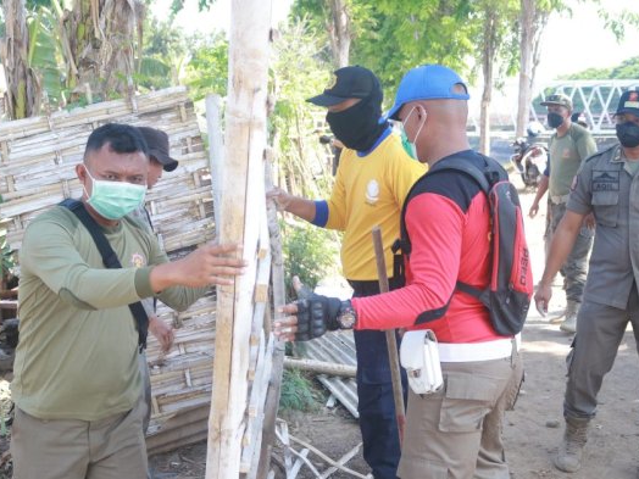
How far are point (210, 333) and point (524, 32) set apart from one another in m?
16.5

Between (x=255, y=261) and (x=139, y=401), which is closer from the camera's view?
(x=255, y=261)

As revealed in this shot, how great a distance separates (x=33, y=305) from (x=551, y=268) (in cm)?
328

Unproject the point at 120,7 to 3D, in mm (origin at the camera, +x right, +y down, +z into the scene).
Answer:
(-1461, -1698, 5723)

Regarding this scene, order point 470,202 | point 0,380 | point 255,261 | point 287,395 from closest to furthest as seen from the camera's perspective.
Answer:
point 255,261, point 470,202, point 287,395, point 0,380

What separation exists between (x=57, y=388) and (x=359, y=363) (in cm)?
176

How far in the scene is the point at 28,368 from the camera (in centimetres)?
287

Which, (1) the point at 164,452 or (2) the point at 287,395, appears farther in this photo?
(2) the point at 287,395

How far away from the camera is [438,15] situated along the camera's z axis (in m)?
16.2

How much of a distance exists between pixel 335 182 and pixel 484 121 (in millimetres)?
17123

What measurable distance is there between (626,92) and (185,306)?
3.33 m

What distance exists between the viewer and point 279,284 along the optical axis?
3.75 meters

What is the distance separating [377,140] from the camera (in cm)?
405

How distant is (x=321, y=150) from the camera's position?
1252 cm

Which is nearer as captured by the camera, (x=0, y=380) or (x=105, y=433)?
(x=105, y=433)

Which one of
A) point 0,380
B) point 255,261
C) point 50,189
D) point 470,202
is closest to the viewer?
point 255,261

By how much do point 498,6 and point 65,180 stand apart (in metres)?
14.7

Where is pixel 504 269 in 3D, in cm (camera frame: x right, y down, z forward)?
(66, 11, 278)

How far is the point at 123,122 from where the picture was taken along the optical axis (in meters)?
4.68

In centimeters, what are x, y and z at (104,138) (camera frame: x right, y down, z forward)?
(-81, -38, 295)

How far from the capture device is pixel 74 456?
287 cm

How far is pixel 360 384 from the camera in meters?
4.16

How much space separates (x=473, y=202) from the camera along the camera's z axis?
272 centimetres
